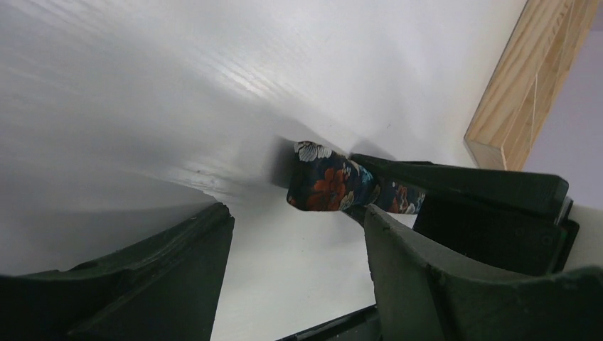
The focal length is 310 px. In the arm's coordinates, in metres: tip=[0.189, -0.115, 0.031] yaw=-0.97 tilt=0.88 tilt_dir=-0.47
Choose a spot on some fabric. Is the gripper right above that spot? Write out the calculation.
Fabric: pixel (333, 184)
Where the gripper would land: (259, 187)
Error right in the picture: about 0.033 m
Error up in the picture: about -0.003 m
Picture right, in the arm's axes = (cos(yaw), sin(yaw)) = (cos(-0.97), sin(-0.97)) = (0.565, -0.825)
Picture up, in the arm's axes = (-sin(yaw), cos(yaw)) = (0.825, 0.565)
Move = error right * picture right + error up * picture up = 0.033 * (0.565, -0.825) + (-0.003) * (0.825, 0.565) = (0.016, -0.029) m
Target = tip + move = (0.189, -0.115) + (0.016, -0.029) = (0.205, -0.144) m
Distance to move = sqrt(0.016^2 + (-0.029)^2) = 0.033 m
Lined up (within 0.02 m)? 0.033 >= 0.02, so no
